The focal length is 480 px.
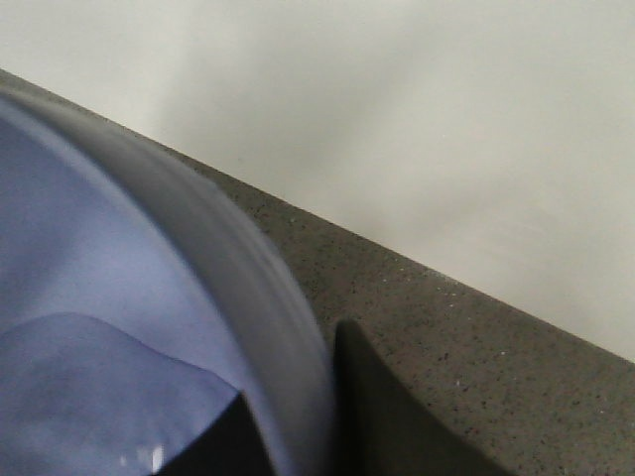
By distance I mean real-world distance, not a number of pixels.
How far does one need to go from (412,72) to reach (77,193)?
0.17 meters

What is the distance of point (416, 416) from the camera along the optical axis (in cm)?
7.6

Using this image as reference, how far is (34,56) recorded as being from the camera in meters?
0.40

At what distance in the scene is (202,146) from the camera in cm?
38.2

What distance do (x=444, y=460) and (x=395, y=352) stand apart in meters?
0.27

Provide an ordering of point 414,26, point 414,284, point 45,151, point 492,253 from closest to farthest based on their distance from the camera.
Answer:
1. point 45,151
2. point 414,26
3. point 492,253
4. point 414,284

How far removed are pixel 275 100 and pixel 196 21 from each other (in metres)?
0.06

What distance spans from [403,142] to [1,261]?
203 millimetres

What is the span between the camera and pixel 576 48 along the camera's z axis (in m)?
0.20

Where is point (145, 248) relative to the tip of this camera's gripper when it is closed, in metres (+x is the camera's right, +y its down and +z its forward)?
(-0.052, -0.026, 0.025)

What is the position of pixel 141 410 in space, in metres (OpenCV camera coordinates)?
(-0.054, 0.055, 0.146)

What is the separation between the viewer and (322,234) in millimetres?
368

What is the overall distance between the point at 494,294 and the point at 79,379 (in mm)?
286

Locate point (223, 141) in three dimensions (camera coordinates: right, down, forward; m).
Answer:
(-0.073, -0.065, 0.363)

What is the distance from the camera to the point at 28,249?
0.15 m

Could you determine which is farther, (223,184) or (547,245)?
(223,184)

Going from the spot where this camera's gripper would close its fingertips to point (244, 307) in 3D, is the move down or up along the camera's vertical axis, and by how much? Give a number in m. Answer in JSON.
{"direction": "up", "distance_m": 0.018}

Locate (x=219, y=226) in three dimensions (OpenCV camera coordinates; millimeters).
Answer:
(-19, 0, 90)

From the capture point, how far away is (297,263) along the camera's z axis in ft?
1.16

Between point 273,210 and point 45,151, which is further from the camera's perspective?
point 273,210

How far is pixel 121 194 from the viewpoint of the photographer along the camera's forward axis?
7.5cm

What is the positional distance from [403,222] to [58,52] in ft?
0.95

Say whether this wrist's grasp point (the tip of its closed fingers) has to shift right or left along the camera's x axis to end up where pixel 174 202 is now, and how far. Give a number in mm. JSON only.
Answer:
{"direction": "left", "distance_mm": 25}

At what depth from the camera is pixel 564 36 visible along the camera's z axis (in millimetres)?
197

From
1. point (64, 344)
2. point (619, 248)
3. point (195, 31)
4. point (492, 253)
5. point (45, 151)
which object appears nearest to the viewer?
point (45, 151)

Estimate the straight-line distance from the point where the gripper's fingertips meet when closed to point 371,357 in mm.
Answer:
27

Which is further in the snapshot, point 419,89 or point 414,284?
point 414,284
